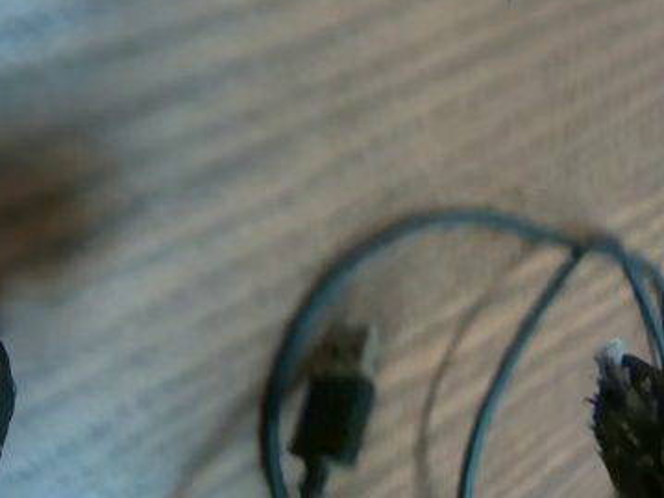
How far must you still advance to be level with the plug located at 339,391?

2.3 cm.

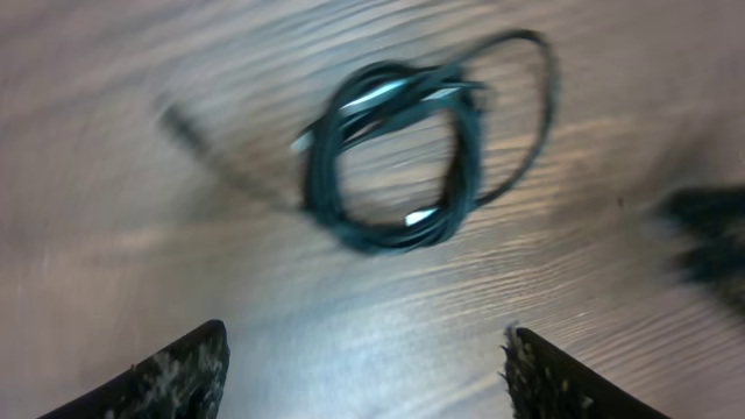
How far must you still advance to be level with the coil located at 394,163?

14.7 cm.

